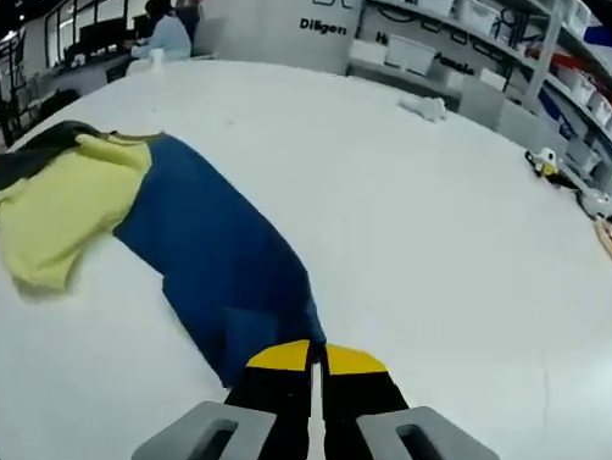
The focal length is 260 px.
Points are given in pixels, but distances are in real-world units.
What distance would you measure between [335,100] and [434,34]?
6.907 ft

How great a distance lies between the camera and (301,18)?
6.083ft

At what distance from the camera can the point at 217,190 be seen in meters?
0.259

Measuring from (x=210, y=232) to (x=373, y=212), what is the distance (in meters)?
0.175

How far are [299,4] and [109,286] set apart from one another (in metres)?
2.693

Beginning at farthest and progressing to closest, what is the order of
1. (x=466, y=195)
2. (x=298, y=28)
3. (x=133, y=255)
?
1. (x=298, y=28)
2. (x=466, y=195)
3. (x=133, y=255)

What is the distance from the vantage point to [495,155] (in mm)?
532

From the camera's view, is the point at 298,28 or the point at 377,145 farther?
the point at 298,28

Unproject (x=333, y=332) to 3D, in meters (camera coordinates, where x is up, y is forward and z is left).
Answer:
(-0.077, 0.182, -0.020)

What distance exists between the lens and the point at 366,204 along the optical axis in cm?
29.3

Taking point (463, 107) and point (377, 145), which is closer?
point (377, 145)

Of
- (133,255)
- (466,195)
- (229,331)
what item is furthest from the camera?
(466,195)

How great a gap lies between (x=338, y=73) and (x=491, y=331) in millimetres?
2542

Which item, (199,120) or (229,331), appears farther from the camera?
(199,120)

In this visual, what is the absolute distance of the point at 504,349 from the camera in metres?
0.175

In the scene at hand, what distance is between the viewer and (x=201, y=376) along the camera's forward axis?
144 millimetres

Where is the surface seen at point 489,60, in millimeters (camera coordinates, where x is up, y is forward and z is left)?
(1600, 1573, -1727)

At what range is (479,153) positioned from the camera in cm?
51.0

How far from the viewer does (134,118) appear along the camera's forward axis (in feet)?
1.304

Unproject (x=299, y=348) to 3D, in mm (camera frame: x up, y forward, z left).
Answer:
(-49, 100, 3)

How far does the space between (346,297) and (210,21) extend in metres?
2.520

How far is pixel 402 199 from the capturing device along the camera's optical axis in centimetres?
31.1

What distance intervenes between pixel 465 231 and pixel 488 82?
1.951 m
